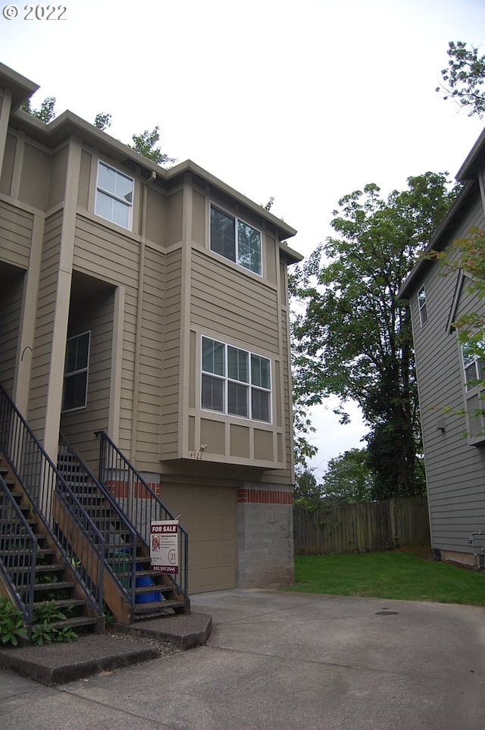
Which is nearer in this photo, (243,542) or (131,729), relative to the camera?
(131,729)

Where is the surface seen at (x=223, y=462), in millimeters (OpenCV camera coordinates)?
(-348, 1759, 10000)

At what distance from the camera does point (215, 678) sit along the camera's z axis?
15.9ft

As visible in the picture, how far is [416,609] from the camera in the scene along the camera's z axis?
26.7ft

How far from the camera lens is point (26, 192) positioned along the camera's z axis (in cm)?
949

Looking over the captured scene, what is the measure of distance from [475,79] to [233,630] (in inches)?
539

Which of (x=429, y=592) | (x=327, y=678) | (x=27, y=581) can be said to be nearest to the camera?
(x=327, y=678)

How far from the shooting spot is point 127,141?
72.5 feet

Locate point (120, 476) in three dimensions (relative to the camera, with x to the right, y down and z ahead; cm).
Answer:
(-196, 178, 888)

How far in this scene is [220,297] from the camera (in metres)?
11.0

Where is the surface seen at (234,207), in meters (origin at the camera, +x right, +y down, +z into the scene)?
(-0.17, -3.41, 12.02)

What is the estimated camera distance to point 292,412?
12469 millimetres

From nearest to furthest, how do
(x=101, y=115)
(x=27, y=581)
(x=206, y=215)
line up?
(x=27, y=581) → (x=206, y=215) → (x=101, y=115)

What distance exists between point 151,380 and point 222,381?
4.59 feet

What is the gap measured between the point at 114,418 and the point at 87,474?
1.00 m

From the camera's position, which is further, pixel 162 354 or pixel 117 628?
pixel 162 354

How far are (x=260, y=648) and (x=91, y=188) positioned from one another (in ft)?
25.6

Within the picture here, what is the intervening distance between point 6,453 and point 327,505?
13118 mm

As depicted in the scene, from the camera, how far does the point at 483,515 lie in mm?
12812

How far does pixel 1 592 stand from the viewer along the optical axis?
5.87 metres

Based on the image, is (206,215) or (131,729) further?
(206,215)

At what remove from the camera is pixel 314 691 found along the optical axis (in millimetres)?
4480

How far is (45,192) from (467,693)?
30.7 feet
